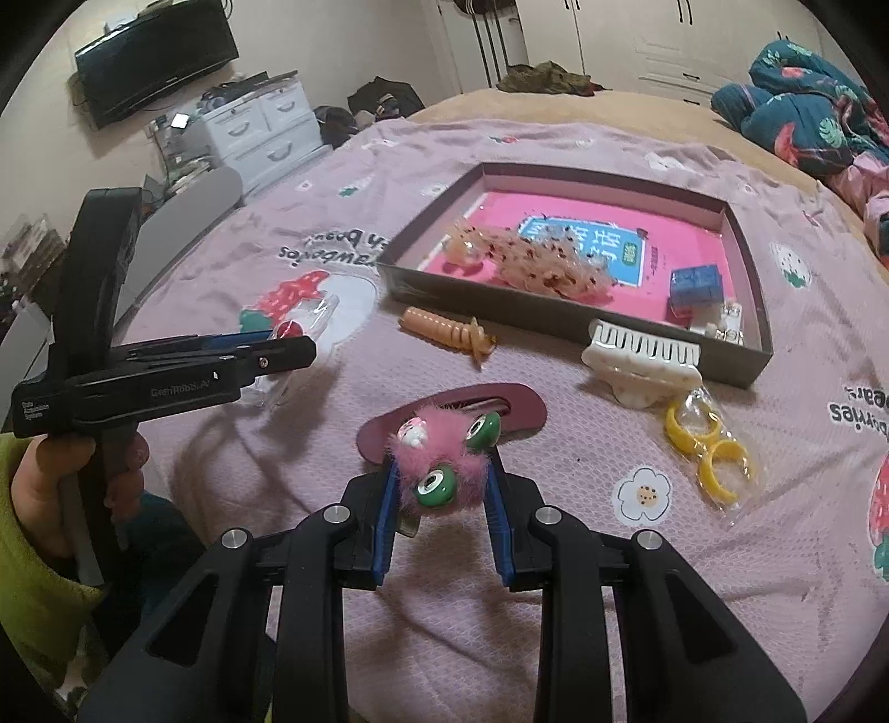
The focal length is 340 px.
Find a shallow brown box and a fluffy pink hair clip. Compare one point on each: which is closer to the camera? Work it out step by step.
Shallow brown box: pixel (727, 362), depth ≈ 15.9 cm
Fluffy pink hair clip: pixel (439, 447), depth ≈ 10.0 cm
Compare the depths: 10.0 < 15.9
Closer: fluffy pink hair clip
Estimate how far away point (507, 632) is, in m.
0.116
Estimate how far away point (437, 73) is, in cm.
237.5
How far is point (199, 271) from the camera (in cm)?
45.6
